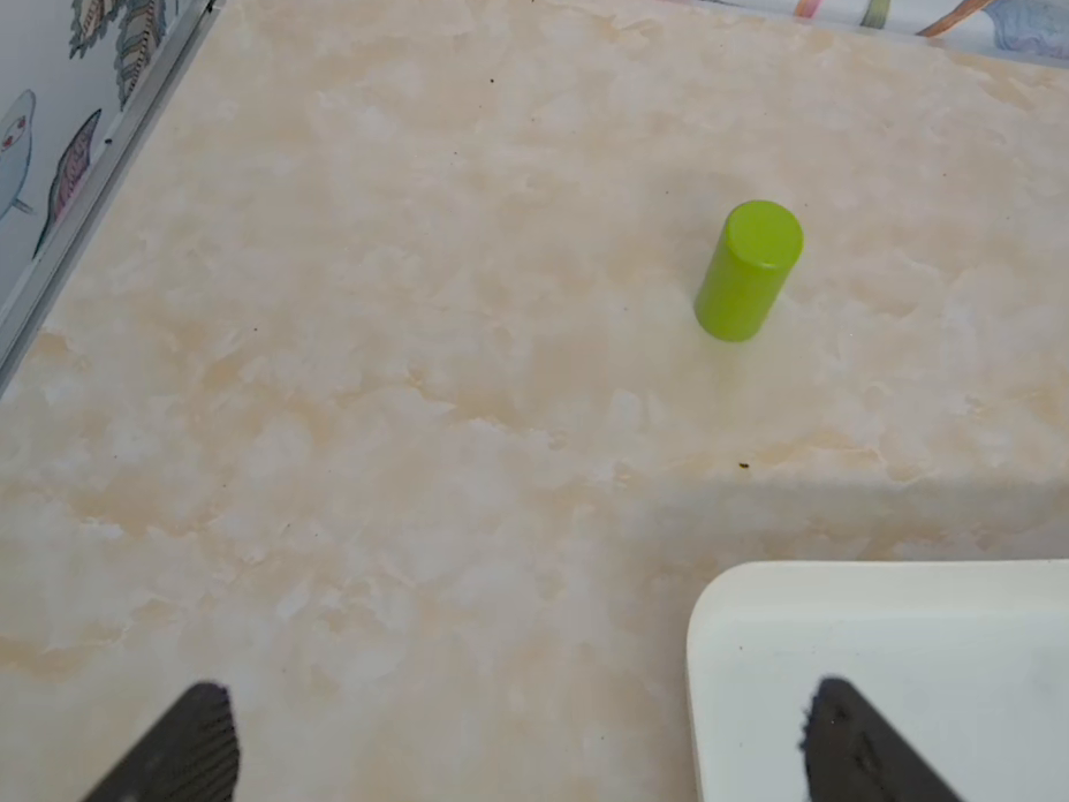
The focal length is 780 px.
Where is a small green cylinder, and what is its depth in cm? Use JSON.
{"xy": [760, 240], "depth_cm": 28.8}
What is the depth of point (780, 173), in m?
0.376
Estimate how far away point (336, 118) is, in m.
0.389
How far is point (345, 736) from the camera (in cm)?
25.9
